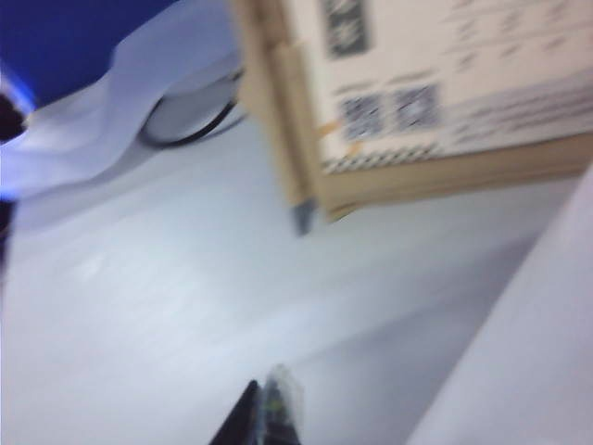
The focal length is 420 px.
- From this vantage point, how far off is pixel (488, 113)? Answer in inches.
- 6.7 in
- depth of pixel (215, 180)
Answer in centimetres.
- 25.4 cm
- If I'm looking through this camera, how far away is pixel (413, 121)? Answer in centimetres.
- 17.6 cm
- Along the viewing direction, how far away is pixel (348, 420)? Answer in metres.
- 0.161 m
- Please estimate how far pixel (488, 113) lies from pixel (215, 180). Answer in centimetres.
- 15.4 cm
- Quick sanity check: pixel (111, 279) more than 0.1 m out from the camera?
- Yes
